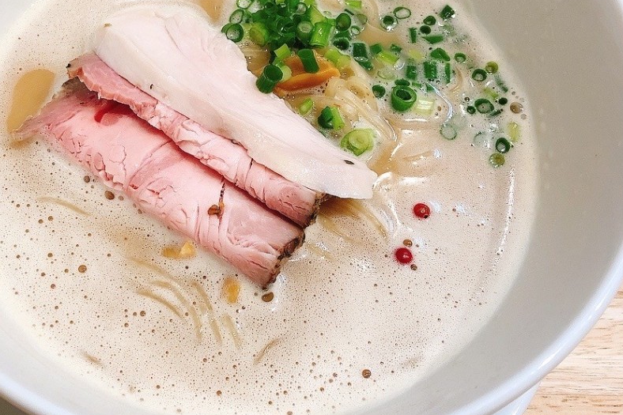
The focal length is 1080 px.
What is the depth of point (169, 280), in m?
0.28
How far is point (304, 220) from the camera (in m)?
0.28
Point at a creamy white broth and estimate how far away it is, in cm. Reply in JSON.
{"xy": [190, 303], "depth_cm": 27.4}
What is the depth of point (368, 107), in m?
0.30
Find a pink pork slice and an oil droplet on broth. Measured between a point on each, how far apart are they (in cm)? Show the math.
Pink pork slice: pixel (167, 180), depth ≈ 28.3 cm
Oil droplet on broth: pixel (28, 96), depth ≈ 30.4 cm
Gap across the image ≈ 4.7 cm
Depth gap = 30.4 − 28.3 = 2.1 cm
Straight-line distance = √(gap across the image² + depth gap²) = √(4.7² + 2.1²) = 5.1 cm
